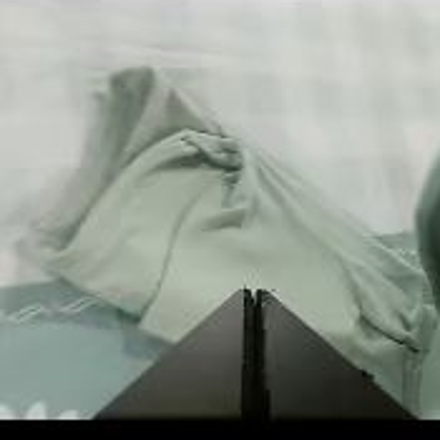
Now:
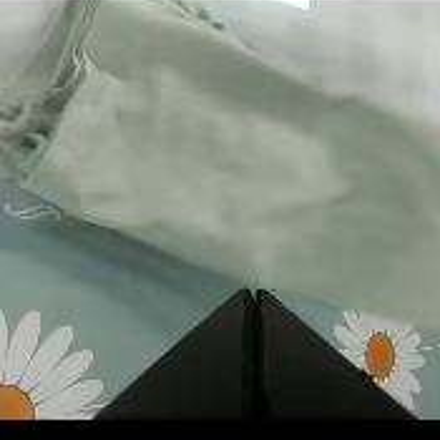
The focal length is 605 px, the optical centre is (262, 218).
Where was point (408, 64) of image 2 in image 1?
[375, 87]
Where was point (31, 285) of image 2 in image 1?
[25, 385]
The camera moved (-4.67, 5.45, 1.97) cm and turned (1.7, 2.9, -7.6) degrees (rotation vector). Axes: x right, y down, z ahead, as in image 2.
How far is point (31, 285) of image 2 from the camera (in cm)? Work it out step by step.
Match in image 1: (25, 385)
Lens distortion: small
Without the rotation = (25, 385) rotated by (-1.7, -2.9, 7.6) degrees = (-35, 372)
Shift in y = 372 - 285 = 87 px
Pixels from centre = 372 - 218 = 154 px
Depth = (focal length · move down - pixels from centre · move ahead) / shift = (605 · 5.45 - 154 · 1.97) / 87 = (3297.25 - 303.38) / 87 = 2993.87 / 87 = 34.4 cm
